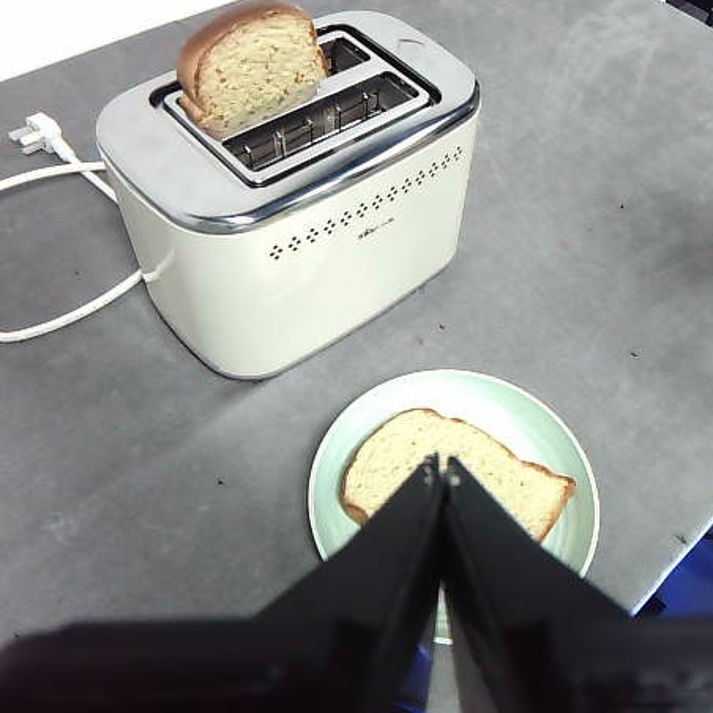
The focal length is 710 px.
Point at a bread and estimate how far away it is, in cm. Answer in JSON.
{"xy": [251, 65], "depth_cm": 47.4}
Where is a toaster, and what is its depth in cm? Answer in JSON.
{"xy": [279, 232], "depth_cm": 43.7}
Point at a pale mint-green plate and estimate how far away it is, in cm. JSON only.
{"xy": [497, 406], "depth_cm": 55.5}
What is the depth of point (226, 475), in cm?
51.2
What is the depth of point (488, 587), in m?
0.085
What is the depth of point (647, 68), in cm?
88.0
